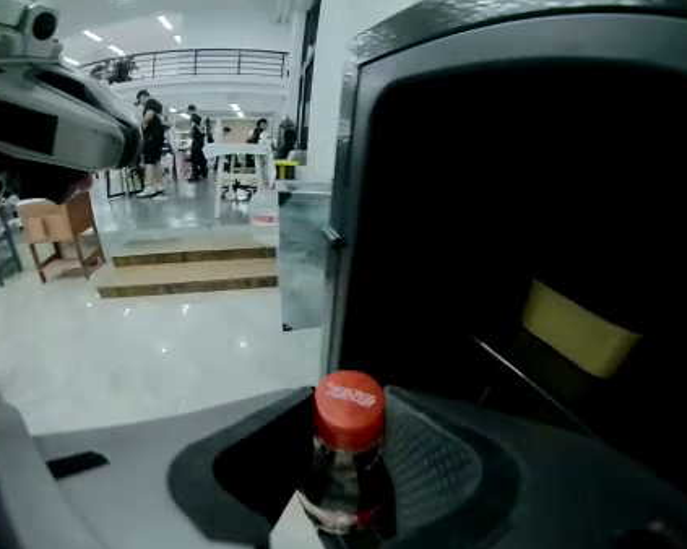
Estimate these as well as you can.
> Depth of the red-capped soda bottle at (348, 423) from the viewer, in m? Round it. Number only.
0.1
> Depth of the surface at (185, 367) from the viewer, in m? Round it. Number only.
1.1
> Depth of the surface at (211, 398) from the viewer, in m? Round it. Number only.
1.0
